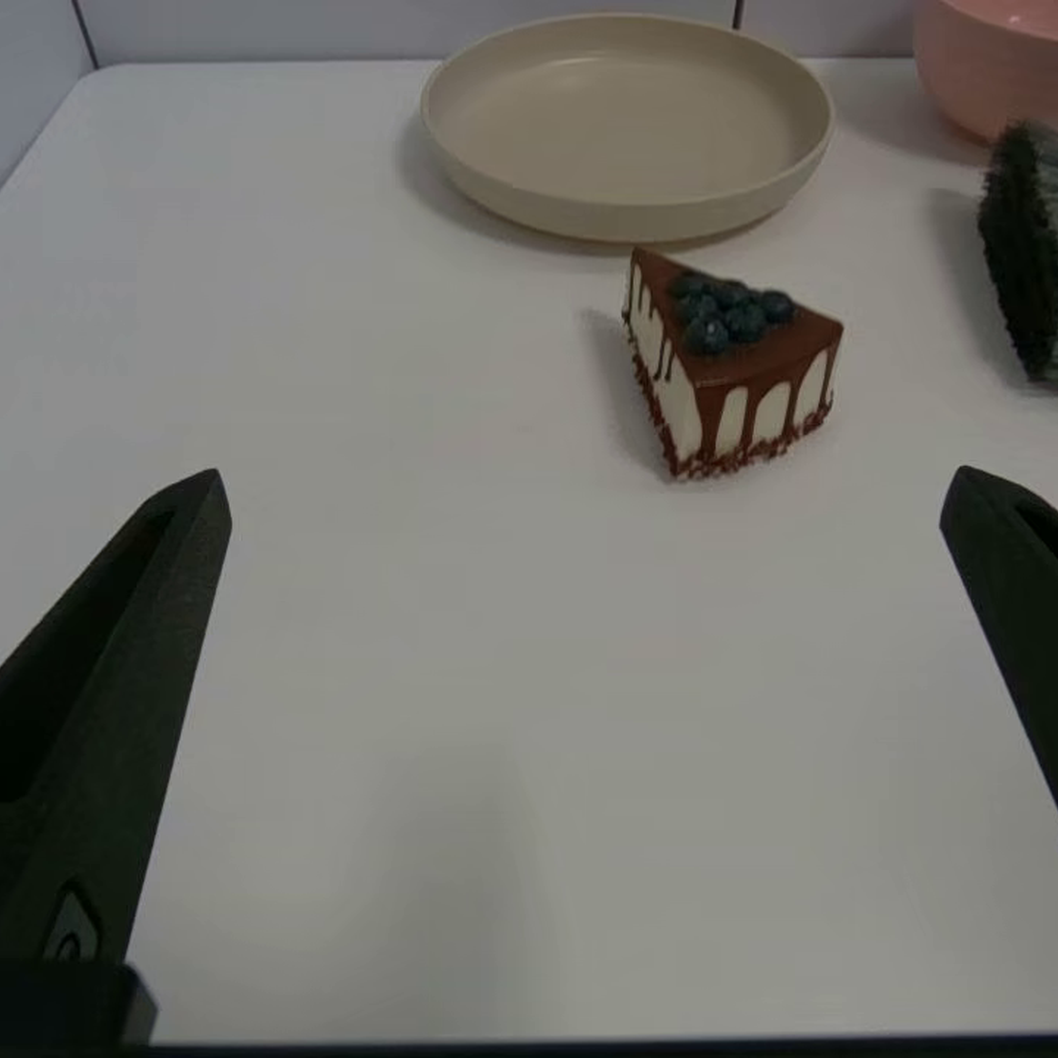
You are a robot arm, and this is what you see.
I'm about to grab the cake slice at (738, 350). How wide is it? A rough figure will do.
It's about 3 inches across.
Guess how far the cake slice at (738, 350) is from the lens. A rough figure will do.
Its depth is about 13 inches.
